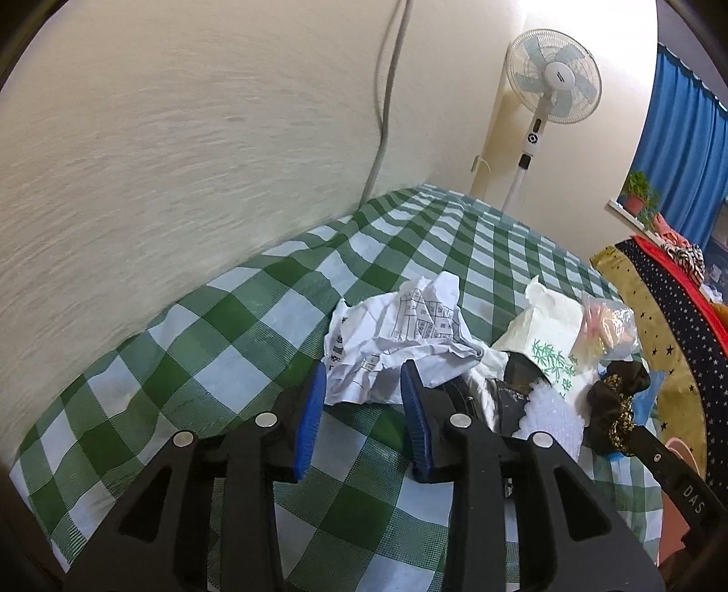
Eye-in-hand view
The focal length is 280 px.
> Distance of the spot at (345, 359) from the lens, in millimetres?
Somewhere near 130 mm.
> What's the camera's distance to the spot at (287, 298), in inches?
Roughly 7.0 in from the viewpoint.
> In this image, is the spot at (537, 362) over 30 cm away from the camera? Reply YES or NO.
NO.
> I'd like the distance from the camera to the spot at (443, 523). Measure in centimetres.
Its depth is about 10.4 cm.
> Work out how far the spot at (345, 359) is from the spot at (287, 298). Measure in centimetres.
I get 7.0 cm.
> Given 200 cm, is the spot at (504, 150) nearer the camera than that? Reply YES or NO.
YES.
